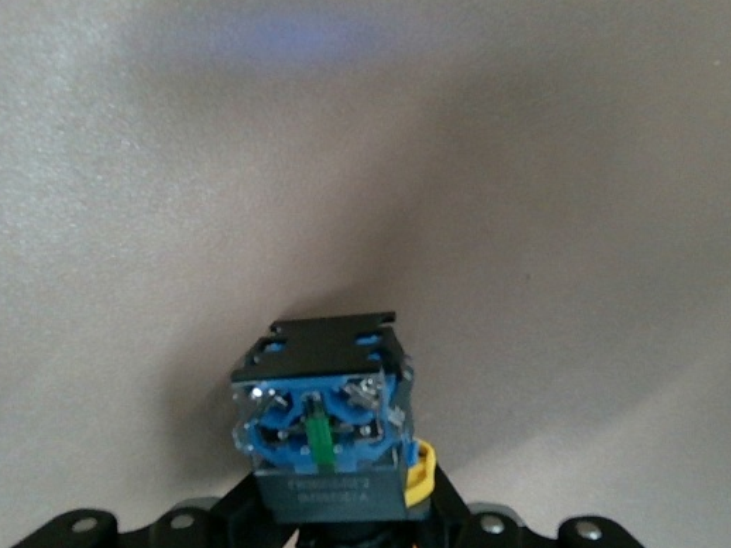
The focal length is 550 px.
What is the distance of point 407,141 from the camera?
0.130 m

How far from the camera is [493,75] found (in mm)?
127

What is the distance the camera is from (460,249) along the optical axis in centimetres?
14.0

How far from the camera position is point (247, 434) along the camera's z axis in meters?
0.116

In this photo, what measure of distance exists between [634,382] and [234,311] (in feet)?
0.387

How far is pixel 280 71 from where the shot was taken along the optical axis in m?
0.121

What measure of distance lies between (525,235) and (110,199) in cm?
10.0

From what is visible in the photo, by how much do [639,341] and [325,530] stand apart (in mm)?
103

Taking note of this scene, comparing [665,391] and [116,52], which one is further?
[665,391]

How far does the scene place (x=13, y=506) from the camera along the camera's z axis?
145 millimetres

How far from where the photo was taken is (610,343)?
155mm

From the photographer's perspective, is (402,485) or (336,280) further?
(336,280)

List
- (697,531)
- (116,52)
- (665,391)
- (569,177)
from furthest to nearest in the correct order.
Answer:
(697,531) > (665,391) > (569,177) > (116,52)

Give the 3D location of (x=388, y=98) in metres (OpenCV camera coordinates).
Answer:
(0.005, -0.041, 0.126)

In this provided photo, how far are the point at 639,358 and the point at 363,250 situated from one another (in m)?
0.090

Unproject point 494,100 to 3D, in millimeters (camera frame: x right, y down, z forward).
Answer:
(31, -41, 129)

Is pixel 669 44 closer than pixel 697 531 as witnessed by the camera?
Yes

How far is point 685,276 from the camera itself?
15.1 centimetres

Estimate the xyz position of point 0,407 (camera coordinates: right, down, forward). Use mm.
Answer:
(-89, 33, 137)

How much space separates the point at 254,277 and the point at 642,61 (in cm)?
10.9

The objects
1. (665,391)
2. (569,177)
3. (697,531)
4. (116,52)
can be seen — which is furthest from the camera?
(697,531)

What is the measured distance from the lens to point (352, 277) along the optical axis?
0.138m

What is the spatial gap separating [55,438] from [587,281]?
14.5 cm
